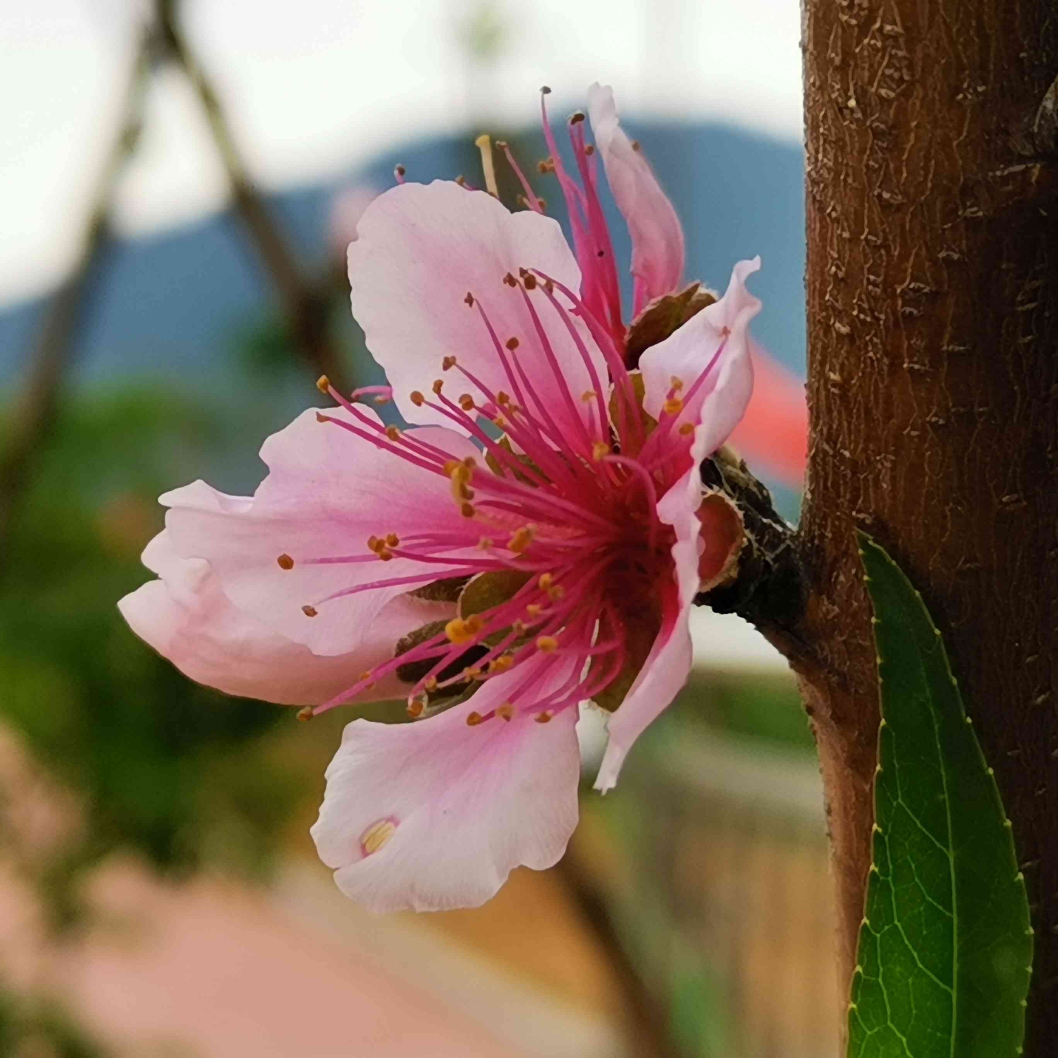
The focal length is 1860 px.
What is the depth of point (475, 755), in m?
0.082
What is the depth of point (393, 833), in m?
0.081
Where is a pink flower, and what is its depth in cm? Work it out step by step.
Position in the image: (477, 530)
Opposite edges: (344, 886), (610, 98)
Span in the image = √((610 − 344)² + (886 − 98)²) = 832 px
True span ≈ 3.8 cm
Distance from the camera = focal length × true span / span in the image = 1860 × 3.8 / 832 = 8.5 cm
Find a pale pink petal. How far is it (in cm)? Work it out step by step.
Position in the image: (674, 624)
Opposite edges: (607, 789), (706, 427)
Span in the image = √((706 − 607)² + (789 − 427)²) = 375 px
True span ≈ 1.5 cm
Distance from the camera = focal length × true span / span in the image = 1860 × 1.5 / 375 = 7.4 cm
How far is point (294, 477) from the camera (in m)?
0.085
